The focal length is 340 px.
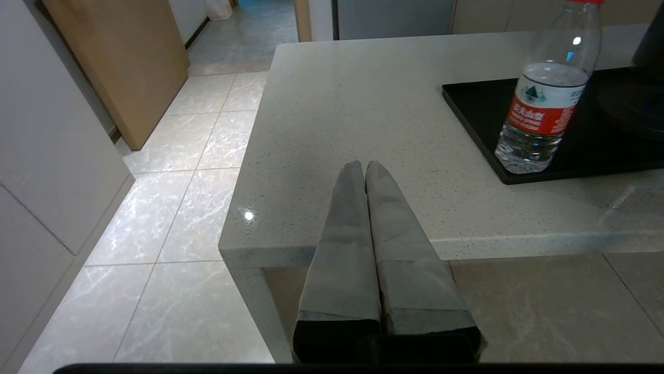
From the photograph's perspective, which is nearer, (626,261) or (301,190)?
(301,190)

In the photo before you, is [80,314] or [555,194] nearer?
[555,194]

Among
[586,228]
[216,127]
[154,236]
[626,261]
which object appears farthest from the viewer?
[216,127]

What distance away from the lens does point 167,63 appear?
249.0 cm

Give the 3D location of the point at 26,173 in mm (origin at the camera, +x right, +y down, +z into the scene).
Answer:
(-1109, -59, 1221)

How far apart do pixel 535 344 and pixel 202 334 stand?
3.658ft

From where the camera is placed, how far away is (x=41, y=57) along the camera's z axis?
1305mm

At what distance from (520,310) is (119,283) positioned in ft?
5.004

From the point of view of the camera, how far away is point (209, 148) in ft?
6.712

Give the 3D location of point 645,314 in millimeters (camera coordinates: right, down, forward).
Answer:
(1038, 412, 1107)

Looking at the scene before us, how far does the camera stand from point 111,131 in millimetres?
1973

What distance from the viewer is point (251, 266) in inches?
15.98

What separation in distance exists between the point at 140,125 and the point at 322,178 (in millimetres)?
2041

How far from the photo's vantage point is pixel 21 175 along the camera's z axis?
47.35 inches

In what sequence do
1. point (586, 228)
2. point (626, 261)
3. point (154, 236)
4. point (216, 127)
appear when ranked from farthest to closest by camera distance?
point (216, 127), point (154, 236), point (626, 261), point (586, 228)

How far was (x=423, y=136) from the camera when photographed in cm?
52.8

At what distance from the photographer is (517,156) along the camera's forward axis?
0.429m

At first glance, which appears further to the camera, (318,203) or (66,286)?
(66,286)

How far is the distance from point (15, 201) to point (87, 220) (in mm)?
333

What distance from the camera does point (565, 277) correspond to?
1.208 meters

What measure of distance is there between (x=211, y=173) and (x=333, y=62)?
1304 mm

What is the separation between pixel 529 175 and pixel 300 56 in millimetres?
570

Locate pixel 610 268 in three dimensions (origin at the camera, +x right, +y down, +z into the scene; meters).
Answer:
(1.023, 0.287, 1.223)
